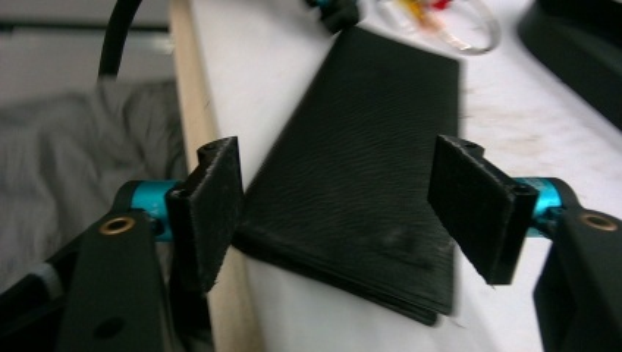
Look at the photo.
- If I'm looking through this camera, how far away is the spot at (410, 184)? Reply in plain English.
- Approximately 15.6 cm.
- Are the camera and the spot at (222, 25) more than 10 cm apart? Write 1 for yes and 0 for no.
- 1
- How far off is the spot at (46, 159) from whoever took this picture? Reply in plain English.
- The camera is 22.3 cm from the spot at (46, 159).
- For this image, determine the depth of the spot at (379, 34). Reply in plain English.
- The depth is 23.5 cm.
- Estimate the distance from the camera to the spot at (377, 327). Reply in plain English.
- Around 12.5 cm.
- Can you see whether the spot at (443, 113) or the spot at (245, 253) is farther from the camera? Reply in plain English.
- I think the spot at (443, 113).
